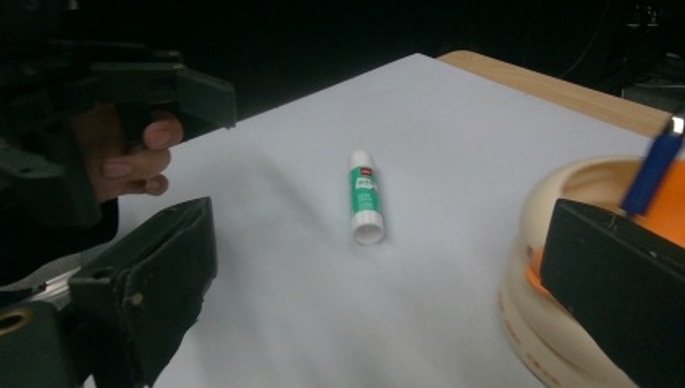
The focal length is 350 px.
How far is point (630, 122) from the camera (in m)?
0.389
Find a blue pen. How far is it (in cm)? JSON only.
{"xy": [666, 144], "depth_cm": 15.9}
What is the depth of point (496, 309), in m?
0.226
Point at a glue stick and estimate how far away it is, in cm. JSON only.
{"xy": [367, 212], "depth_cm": 27.3}
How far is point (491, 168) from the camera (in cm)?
32.9
